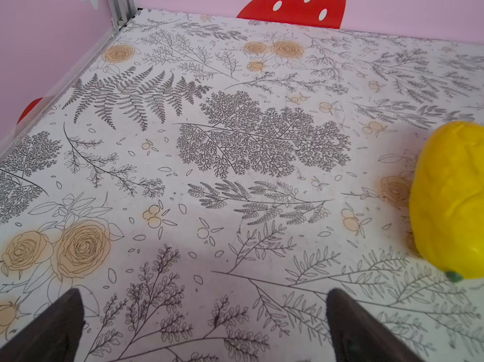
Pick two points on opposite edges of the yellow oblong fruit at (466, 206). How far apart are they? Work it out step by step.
Physical size ~ 9.7 cm
Edges: (451, 122), (480, 277)
Size in the image = sqrt((480 - 451)**2 + (277 - 122)**2) = 158 px
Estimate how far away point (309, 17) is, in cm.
34.4
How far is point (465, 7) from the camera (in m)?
0.298
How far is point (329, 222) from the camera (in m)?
0.170
